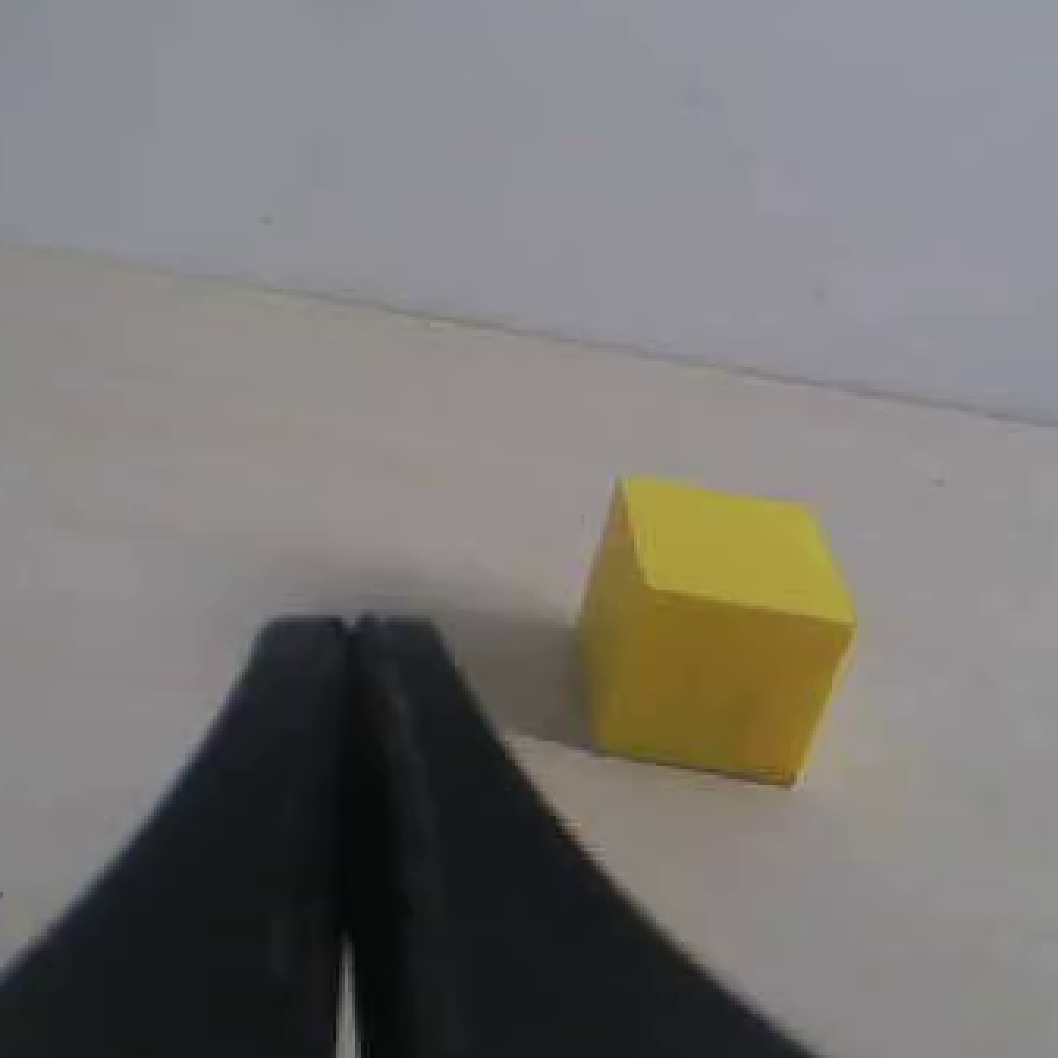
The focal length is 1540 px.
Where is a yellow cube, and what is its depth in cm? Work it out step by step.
Position in the image: (714, 623)
Opposite edges: (690, 763), (739, 498)
Apparent size = sqrt((739 - 690)^2 + (763 - 498)^2) = 269 px
Physical size ≈ 7.7 cm
Depth = focal length * physical size / apparent size = 1540 * 7.7 / 269 = 44.1 cm
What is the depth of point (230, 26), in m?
0.627
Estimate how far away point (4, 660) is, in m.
0.434
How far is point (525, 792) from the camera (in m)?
0.090
